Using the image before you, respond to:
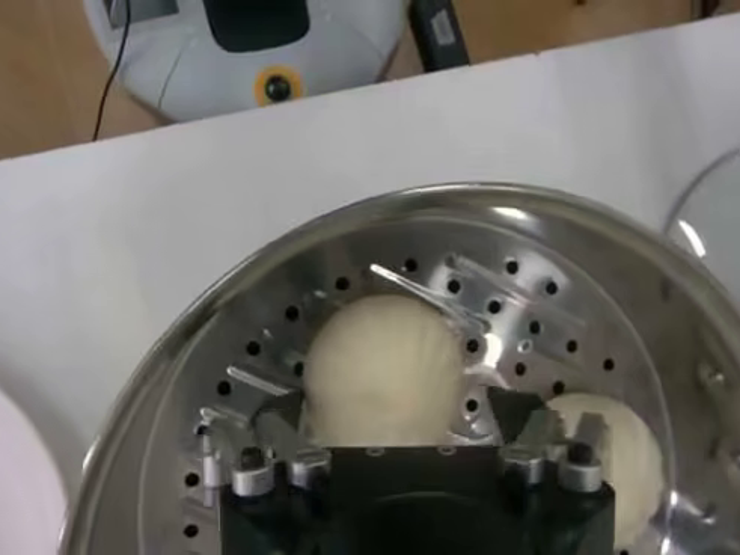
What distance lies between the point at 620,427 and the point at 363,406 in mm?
122

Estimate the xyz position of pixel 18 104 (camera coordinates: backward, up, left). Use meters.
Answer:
(-1.030, 0.355, 0.725)

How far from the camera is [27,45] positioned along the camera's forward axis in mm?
1032

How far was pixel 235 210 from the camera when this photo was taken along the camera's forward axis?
0.38 metres

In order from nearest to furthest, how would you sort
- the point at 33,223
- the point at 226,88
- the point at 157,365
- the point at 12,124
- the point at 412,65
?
the point at 157,365 < the point at 33,223 < the point at 226,88 < the point at 12,124 < the point at 412,65

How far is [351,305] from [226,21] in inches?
30.72

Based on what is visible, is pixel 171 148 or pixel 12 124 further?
pixel 12 124

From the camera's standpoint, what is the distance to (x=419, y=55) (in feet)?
3.92

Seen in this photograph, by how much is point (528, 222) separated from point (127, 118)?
104.3 cm

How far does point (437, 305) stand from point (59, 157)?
0.30 meters

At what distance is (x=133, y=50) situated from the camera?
2.780 ft

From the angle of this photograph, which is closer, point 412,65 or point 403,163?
point 403,163

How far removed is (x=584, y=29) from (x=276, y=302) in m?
1.32

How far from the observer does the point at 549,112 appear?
0.42m

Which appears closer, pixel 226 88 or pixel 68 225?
pixel 68 225

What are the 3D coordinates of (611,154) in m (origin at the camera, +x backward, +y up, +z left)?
(-0.429, 0.107, -0.210)

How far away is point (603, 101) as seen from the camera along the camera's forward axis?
42.7 cm

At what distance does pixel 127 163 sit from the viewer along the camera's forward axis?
1.201ft

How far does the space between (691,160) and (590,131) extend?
103mm

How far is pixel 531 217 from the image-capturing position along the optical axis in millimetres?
238

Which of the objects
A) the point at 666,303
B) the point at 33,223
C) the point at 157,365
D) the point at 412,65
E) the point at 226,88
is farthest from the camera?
the point at 412,65

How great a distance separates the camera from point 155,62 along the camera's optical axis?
0.85 m

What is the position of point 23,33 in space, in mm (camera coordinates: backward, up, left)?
(-1031, 500, 714)
